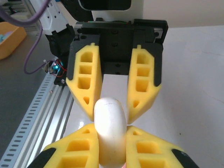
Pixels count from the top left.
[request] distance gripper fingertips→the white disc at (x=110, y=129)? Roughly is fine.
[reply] 0.02 m
